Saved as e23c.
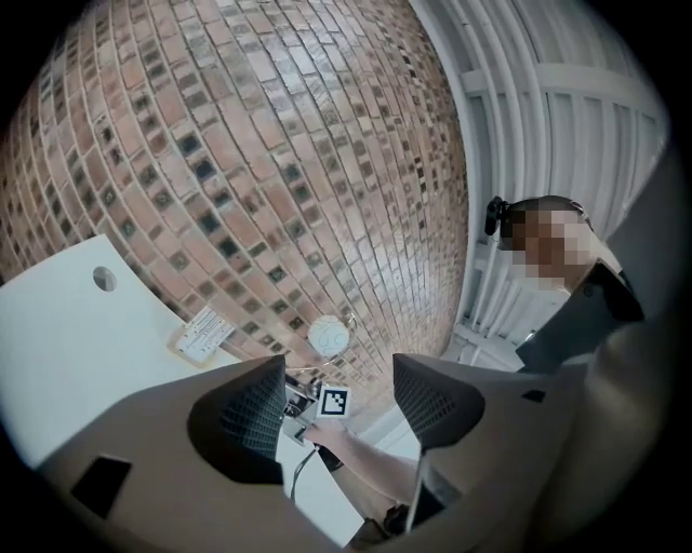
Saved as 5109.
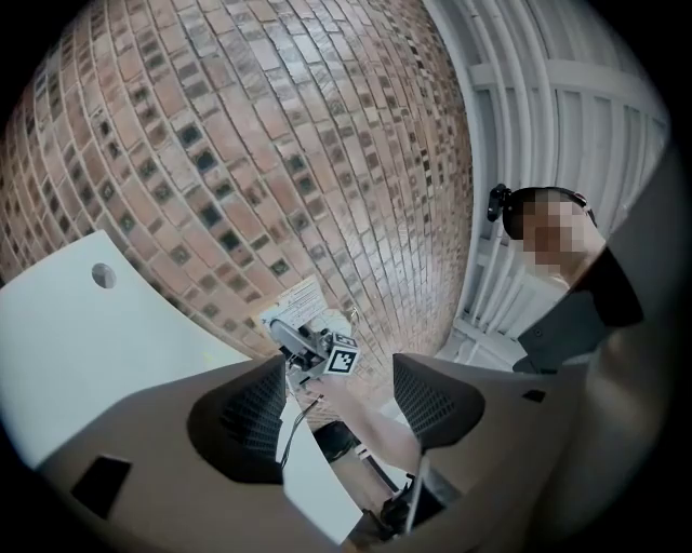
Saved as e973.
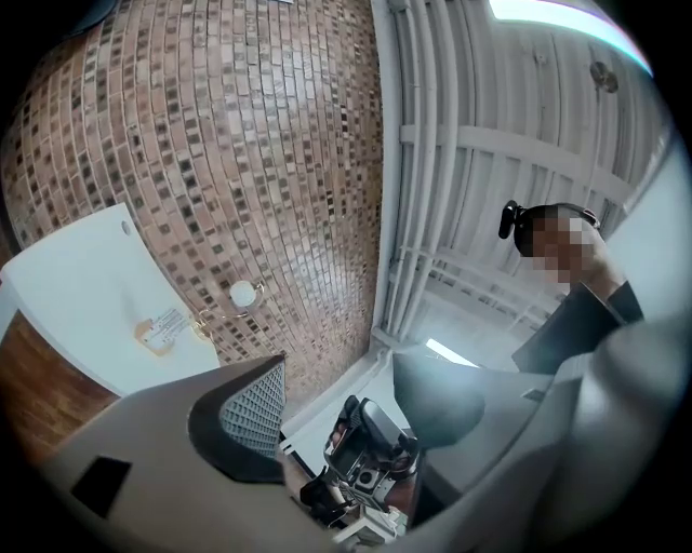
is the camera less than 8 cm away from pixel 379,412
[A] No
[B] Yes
[A] No

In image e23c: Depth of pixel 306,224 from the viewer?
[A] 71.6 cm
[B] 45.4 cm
[B] 45.4 cm

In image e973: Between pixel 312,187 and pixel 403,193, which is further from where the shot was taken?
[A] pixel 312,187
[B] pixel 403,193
[B] pixel 403,193

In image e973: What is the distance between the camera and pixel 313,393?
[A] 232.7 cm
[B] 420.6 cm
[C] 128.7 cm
[A] 232.7 cm

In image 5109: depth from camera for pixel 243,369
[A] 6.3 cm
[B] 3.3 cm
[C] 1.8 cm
[A] 6.3 cm

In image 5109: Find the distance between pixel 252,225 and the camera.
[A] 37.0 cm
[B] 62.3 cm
[A] 37.0 cm

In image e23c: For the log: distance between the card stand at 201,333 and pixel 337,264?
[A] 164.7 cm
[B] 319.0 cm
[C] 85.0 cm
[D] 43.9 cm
[D] 43.9 cm

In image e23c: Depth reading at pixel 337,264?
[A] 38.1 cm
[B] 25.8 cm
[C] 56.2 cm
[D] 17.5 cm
[C] 56.2 cm

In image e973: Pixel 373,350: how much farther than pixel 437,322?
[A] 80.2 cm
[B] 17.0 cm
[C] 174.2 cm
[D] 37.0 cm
[A] 80.2 cm

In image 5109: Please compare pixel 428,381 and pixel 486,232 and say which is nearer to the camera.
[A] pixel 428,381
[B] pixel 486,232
[A] pixel 428,381

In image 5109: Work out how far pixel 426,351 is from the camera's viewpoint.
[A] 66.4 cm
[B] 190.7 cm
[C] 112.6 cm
[B] 190.7 cm

